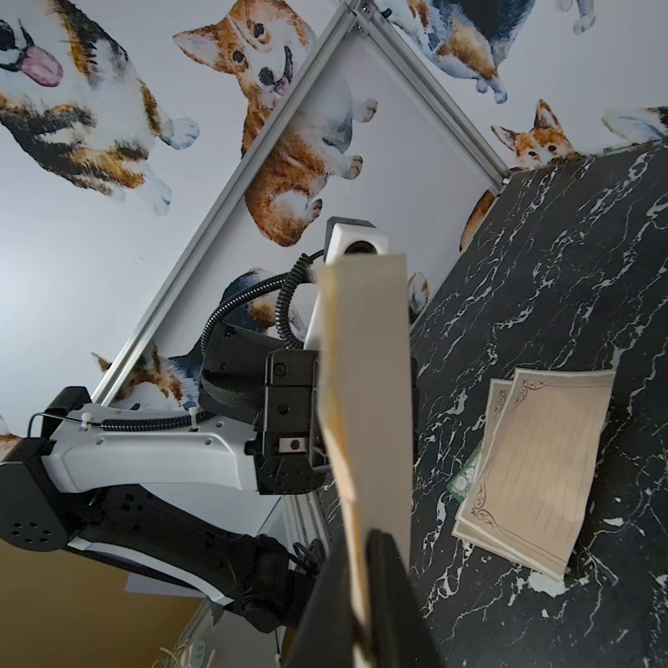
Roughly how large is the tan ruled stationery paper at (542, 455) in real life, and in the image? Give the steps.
True size ~ 18.3 cm
Edges: (508, 548), (574, 373)
Size in the image = sqrt((574 - 508)**2 + (548 - 373)**2) = 187 px
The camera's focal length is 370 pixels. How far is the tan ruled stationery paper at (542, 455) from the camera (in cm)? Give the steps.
Depth = focal length * true size / size in the image = 370 * 18.3 / 187 = 36.2 cm
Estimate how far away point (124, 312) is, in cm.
66.5
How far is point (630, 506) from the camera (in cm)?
31.6
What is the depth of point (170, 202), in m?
0.65
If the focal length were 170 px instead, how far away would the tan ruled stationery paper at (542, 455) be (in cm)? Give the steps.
Depth = focal length * true size / size in the image = 170 * 18.3 / 187 = 16.6 cm
